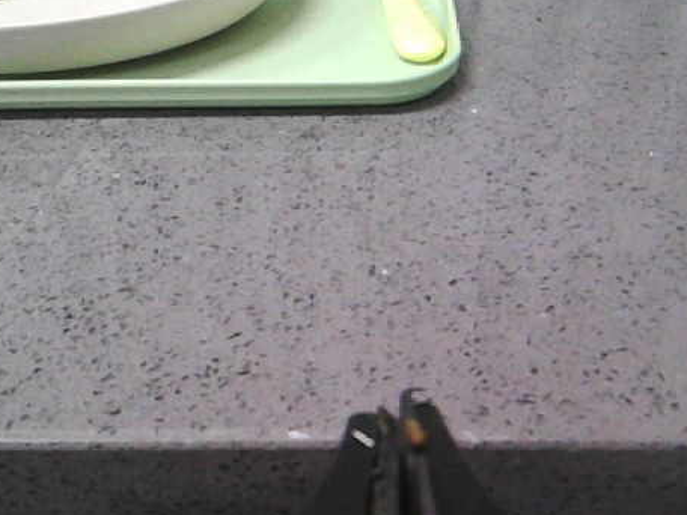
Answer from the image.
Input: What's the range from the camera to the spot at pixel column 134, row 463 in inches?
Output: 6.7 inches
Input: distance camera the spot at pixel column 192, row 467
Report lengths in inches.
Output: 6.7 inches
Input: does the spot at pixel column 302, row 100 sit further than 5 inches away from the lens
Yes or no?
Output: yes
